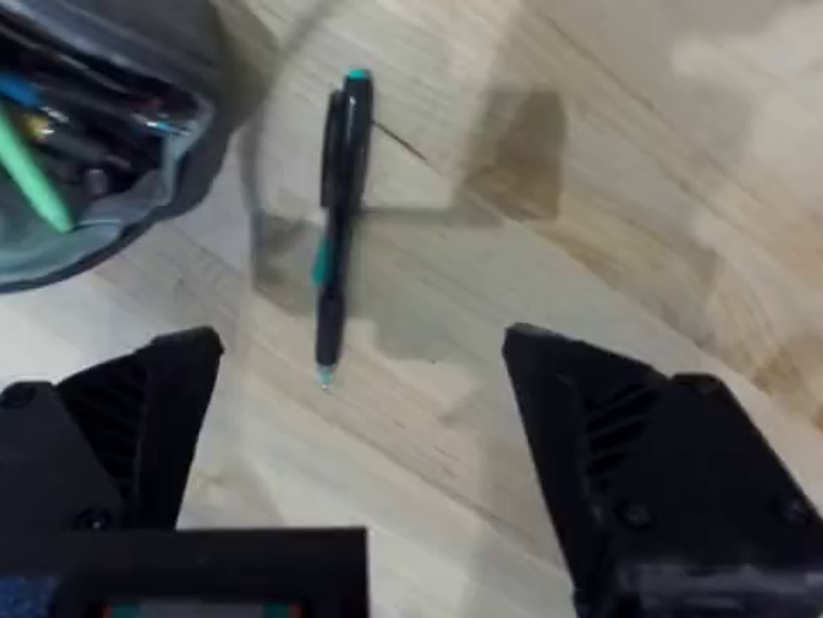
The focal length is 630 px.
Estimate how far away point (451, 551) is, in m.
0.336
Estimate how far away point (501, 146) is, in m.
0.244
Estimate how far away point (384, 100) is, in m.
0.244
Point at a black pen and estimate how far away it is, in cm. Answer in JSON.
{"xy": [352, 100], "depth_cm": 23.7}
